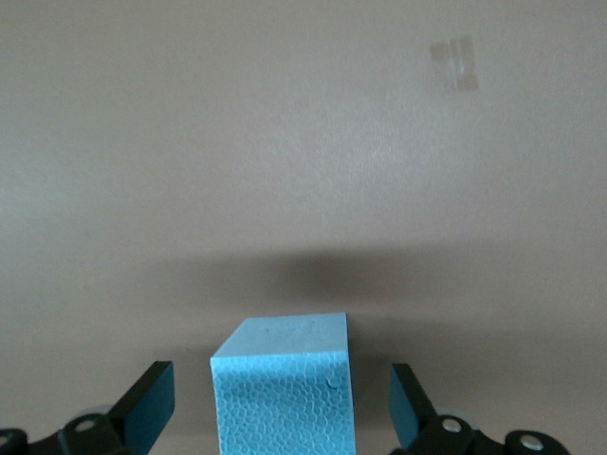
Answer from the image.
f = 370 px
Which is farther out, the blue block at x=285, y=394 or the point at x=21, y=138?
The point at x=21, y=138 is deeper.
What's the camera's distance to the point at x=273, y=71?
Looks like 20.1 centimeters.
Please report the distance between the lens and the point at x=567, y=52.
18.7 centimeters.
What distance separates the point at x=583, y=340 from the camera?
It's roughly 19.9 centimeters from the lens.
